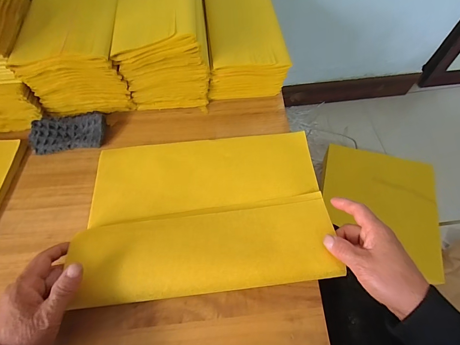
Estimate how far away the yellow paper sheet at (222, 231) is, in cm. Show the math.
Opposite edges: (66, 258), (332, 227)
Actual size ~ 35.9 cm
Size in the image = sqrt((332 - 66)**2 + (258 - 227)**2) = 268 px
Focal length ~ 280 px
Distance = focal length * actual size / size in the image = 280 * 35.9 / 268 = 37.5 cm
